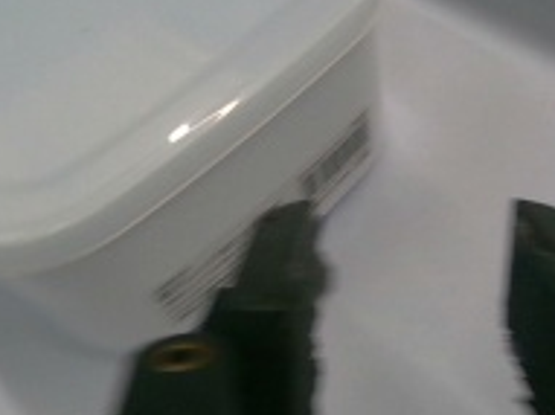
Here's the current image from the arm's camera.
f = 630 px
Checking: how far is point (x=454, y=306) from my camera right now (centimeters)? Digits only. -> 15.8
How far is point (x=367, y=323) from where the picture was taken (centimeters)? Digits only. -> 16.1
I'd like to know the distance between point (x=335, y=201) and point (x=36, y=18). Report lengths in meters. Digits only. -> 0.087
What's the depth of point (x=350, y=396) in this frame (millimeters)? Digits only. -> 152
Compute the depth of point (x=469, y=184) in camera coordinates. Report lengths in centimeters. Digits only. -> 17.7
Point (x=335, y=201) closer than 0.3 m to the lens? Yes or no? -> Yes
